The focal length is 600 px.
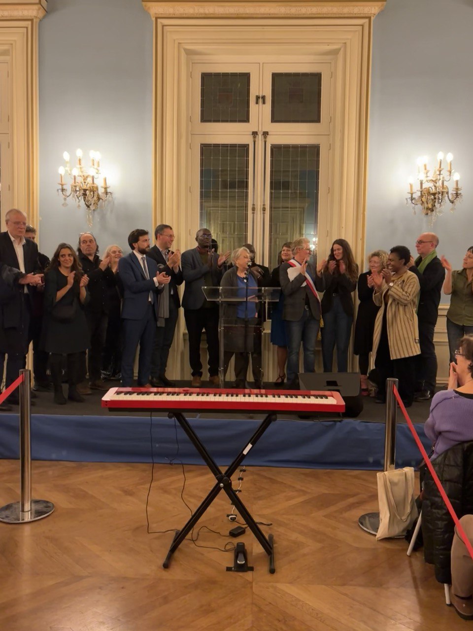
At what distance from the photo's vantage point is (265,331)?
21.1 feet

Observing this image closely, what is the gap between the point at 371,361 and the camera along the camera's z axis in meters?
5.80

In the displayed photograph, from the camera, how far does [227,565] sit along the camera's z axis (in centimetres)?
285

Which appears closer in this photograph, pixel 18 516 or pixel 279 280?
pixel 18 516

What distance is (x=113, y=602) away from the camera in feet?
8.29

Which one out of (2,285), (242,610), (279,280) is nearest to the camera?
(242,610)

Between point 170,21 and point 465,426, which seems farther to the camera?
point 170,21

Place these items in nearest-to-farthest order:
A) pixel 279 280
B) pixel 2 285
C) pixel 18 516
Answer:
pixel 18 516, pixel 2 285, pixel 279 280

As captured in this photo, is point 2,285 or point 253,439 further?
point 2,285

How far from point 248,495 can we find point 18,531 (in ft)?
4.53

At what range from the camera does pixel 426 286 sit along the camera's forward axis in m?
5.33

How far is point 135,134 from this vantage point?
6.33 meters

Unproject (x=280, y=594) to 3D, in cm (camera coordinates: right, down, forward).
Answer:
(19, 122, 261)

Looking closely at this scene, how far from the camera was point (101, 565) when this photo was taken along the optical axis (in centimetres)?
285

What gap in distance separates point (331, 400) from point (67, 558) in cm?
150

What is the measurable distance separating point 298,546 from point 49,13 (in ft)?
19.4

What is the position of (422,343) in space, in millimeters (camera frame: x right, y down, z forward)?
(1697, 258, 5438)

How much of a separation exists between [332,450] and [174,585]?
6.49ft

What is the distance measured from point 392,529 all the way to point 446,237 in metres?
3.87

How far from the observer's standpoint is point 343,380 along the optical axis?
477 cm

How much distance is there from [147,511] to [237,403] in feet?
3.79

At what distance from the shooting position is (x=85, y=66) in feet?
20.7

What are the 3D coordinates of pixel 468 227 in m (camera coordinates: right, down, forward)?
(2.43, -0.92, 6.23)
